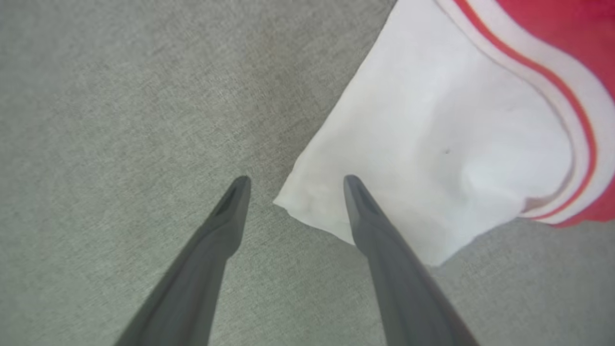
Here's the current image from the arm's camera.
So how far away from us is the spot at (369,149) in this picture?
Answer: Roughly 12.2 cm.
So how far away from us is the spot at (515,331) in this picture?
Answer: Roughly 13.6 cm.
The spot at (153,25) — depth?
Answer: Roughly 11.5 cm.
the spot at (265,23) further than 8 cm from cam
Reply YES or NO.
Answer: YES.
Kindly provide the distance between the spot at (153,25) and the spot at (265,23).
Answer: Roughly 5.7 cm.
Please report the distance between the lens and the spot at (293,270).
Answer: Roughly 12.5 cm.
